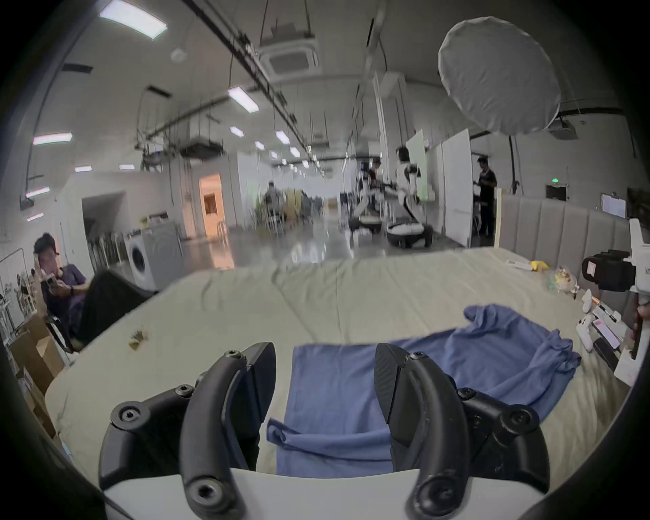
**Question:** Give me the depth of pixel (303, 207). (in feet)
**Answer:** 21.4 feet

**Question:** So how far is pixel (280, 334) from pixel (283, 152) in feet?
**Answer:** 25.5 feet

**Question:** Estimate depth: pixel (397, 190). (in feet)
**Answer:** 8.3 feet

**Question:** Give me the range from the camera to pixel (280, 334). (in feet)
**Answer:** 1.5 feet

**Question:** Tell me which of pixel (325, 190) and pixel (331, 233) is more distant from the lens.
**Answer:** pixel (325, 190)

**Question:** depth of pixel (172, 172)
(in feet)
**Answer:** 17.0 feet

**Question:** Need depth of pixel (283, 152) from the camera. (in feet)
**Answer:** 21.8 feet

